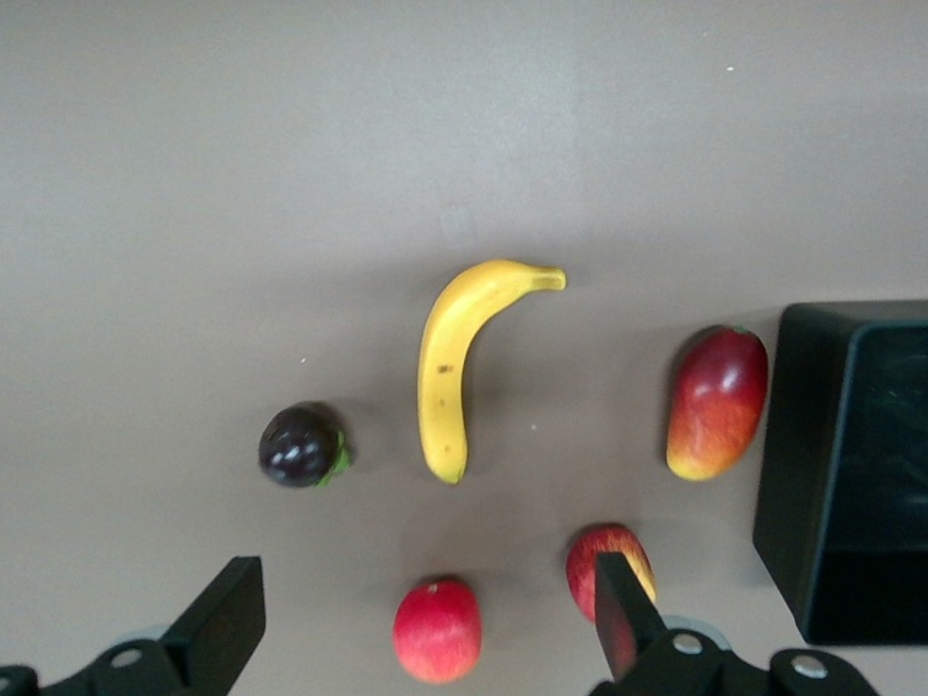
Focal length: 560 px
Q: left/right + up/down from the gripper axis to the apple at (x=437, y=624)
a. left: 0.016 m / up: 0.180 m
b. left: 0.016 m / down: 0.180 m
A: b
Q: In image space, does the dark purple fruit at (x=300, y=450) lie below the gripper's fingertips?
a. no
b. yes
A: a
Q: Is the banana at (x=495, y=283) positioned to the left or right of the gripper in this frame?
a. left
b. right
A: b
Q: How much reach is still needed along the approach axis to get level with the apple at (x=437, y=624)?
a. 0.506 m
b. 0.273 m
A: b
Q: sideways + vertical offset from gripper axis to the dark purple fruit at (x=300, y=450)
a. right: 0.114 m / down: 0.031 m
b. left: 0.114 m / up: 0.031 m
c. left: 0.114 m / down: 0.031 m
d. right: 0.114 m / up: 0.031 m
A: c
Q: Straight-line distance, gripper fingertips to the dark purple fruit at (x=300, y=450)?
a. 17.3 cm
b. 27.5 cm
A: b
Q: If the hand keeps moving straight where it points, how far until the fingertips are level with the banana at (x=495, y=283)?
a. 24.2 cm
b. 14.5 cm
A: a
